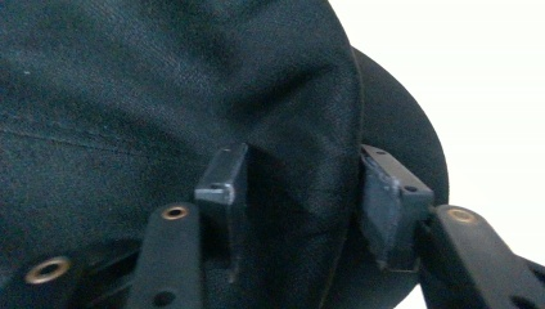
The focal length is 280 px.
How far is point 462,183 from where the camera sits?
15.3 centimetres

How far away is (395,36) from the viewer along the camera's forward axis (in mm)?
161

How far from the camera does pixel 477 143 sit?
153 millimetres

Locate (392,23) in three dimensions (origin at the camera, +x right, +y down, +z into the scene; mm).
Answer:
(70, -76, 161)

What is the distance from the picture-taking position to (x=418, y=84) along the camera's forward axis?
15.8 cm

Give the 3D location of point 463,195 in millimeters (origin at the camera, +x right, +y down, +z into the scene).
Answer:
(105, 22, 153)

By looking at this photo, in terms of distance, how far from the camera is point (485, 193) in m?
0.15

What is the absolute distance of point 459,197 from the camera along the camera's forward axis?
153 mm

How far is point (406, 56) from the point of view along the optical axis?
0.16m

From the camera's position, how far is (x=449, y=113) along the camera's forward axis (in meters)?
0.16

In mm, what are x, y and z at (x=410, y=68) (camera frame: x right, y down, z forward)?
(79, -49, 159)

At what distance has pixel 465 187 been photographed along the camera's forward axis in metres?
0.15
